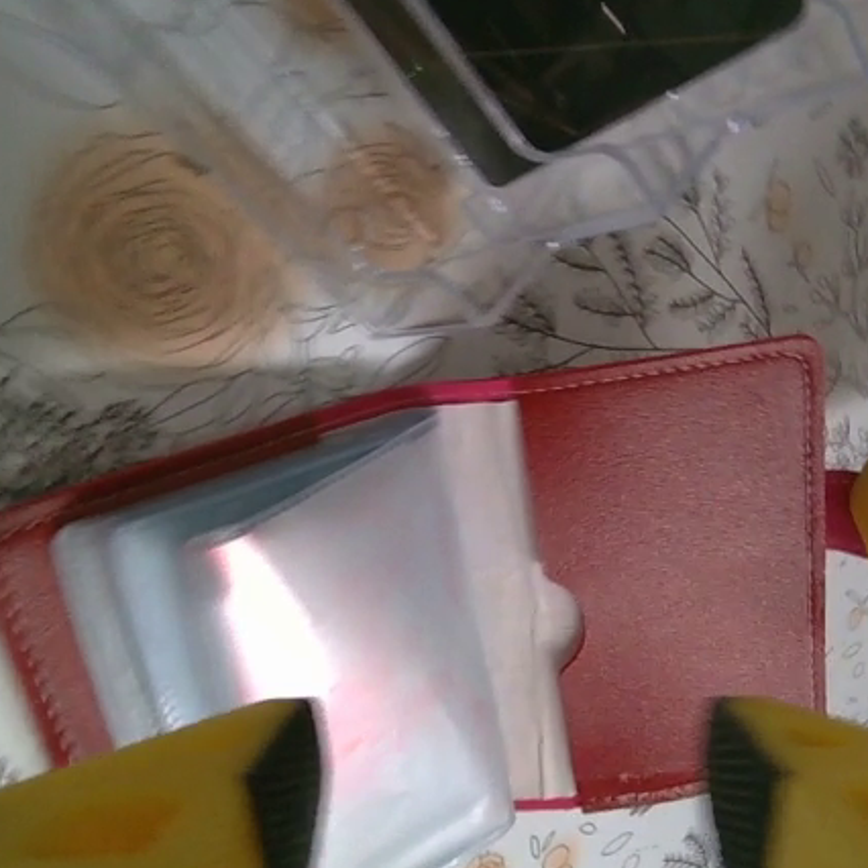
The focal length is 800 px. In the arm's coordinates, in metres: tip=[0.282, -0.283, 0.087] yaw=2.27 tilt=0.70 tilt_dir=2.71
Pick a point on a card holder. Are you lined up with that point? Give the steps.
Card holder: at (673, 526)
Where the gripper would land if it went straight down: (325, 606)
Offset right in the picture ≈ 0.065 m
Offset up in the picture ≈ 0.006 m
Picture right, in the arm's axes = (cos(yaw), sin(yaw)) = (cos(2.27), sin(2.27)) = (-0.644, 0.765)
Picture up, in the arm's axes = (-sin(yaw), cos(yaw)) = (-0.765, -0.644)
Move = offset right × picture right + offset up × picture up = 0.065 × (-0.644, 0.765) + 0.006 × (-0.765, -0.644) = (-0.046, 0.046) m
Target = tip + move = (0.282, -0.283) + (-0.046, 0.046) = (0.236, -0.237) m
Distance to move = √((-0.046)² + 0.046²) = 0.065 m
Lined up (within 0.02 m)? 0.065 ≥ 0.02, so no
